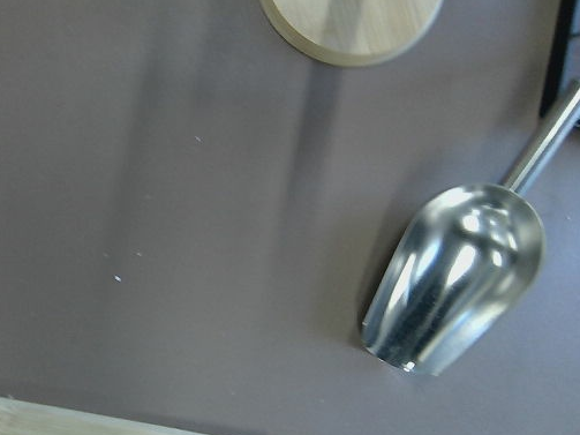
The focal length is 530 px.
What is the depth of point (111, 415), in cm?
38.2
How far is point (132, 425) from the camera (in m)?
0.372
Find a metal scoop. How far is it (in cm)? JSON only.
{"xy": [468, 255], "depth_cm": 38.8}
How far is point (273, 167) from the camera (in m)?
0.402
